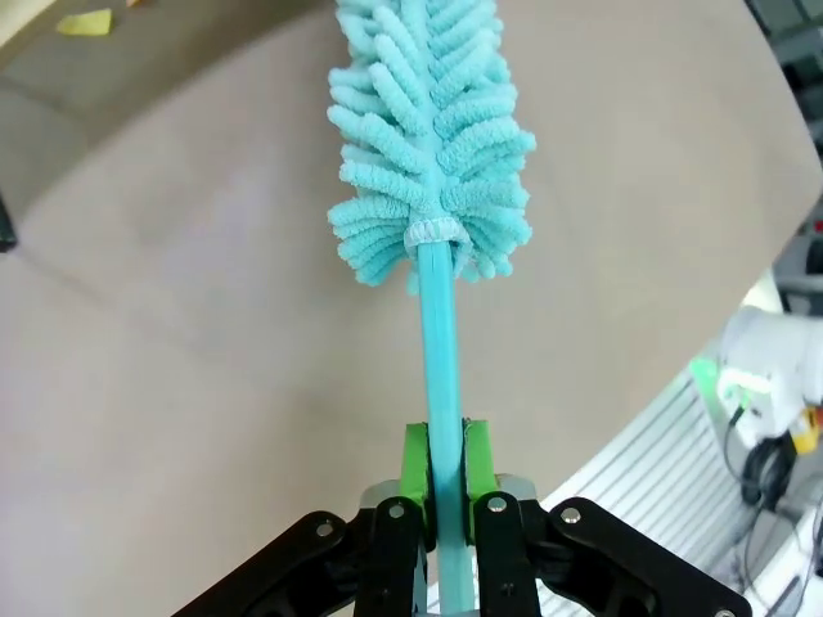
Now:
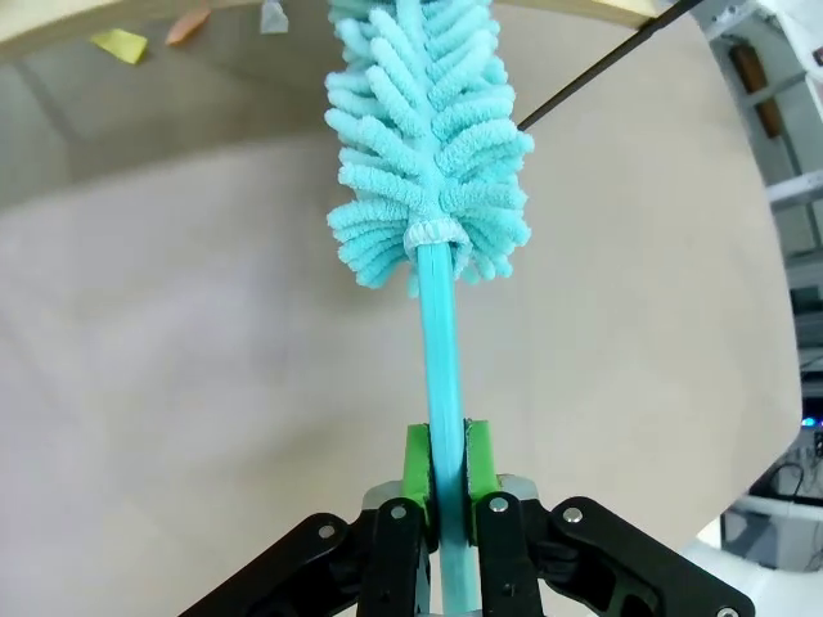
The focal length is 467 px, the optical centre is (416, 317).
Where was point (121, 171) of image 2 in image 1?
[131, 118]
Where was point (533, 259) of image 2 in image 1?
[516, 71]
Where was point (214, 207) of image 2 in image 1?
[224, 114]
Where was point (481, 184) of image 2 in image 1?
moved
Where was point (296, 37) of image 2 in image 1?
out of view
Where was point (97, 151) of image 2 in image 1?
[102, 112]
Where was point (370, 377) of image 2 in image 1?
hidden
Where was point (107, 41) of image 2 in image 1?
[74, 26]
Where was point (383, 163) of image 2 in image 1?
moved
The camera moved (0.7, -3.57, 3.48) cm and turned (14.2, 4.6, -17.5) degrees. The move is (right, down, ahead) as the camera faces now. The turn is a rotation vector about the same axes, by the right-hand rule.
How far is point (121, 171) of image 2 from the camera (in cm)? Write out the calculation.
In image 1: (131, 118)
Lens distortion: too large to triangulate
Depth by eye ≈ 23.6 cm
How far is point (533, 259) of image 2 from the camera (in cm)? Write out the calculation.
In image 1: (516, 71)
Lens distortion: too large to triangulate
Depth by eye ≈ 32.6 cm
